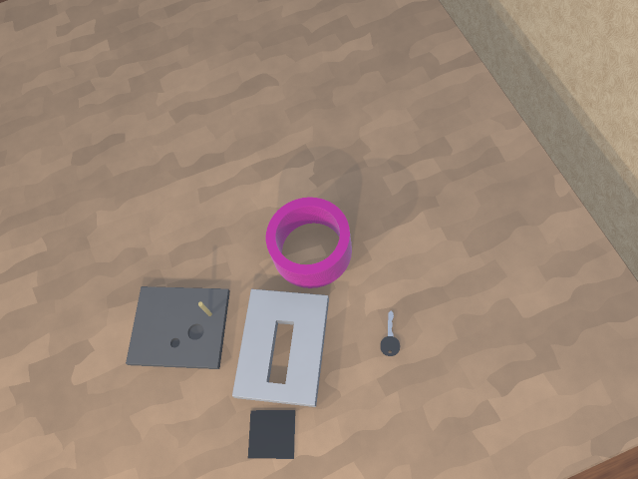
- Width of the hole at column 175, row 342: 1.2 cm
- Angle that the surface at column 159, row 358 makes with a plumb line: 90 degrees
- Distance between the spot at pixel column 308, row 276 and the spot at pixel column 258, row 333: 8.8 cm
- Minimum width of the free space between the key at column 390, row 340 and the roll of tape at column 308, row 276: 7.4 cm
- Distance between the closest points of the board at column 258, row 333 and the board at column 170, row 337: 2.4 cm
